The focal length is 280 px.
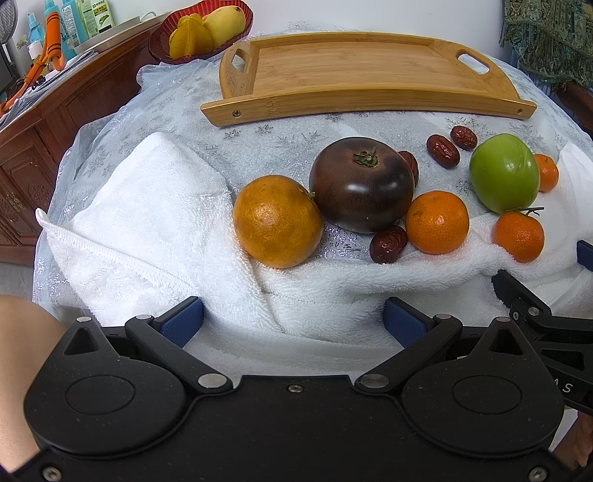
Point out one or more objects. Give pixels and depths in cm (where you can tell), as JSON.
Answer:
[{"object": "wooden cabinet", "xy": [45, 148]}, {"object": "bamboo tray", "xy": [356, 71], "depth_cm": 28.6}, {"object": "red bowl", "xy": [167, 41]}, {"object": "dark tomato", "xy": [361, 184], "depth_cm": 14.5}, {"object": "white towel", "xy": [156, 230], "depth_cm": 15.9}, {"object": "green fruit", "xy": [504, 172], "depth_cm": 13.9}]

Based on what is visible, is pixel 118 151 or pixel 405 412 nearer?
pixel 405 412

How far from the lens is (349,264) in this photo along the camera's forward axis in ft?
0.475

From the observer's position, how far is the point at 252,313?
5.18 inches

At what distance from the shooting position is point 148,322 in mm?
91

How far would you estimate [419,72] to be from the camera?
28.1 centimetres

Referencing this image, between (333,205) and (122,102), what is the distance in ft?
1.588

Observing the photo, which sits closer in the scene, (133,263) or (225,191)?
(133,263)

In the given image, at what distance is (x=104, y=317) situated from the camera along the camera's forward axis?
0.473ft

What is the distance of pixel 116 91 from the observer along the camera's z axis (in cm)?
37.8

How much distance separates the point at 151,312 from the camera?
0.137 meters

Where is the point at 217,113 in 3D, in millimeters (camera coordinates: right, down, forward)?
(-70, -108, 226)

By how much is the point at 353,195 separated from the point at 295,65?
0.254m

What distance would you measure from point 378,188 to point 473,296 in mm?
88

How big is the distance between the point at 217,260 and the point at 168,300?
1.47 inches

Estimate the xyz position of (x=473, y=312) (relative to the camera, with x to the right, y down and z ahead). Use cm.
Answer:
(10.4, 4.6, 13.2)

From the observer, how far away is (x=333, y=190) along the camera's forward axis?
15.0cm

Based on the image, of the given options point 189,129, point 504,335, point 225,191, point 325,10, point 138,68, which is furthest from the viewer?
point 325,10
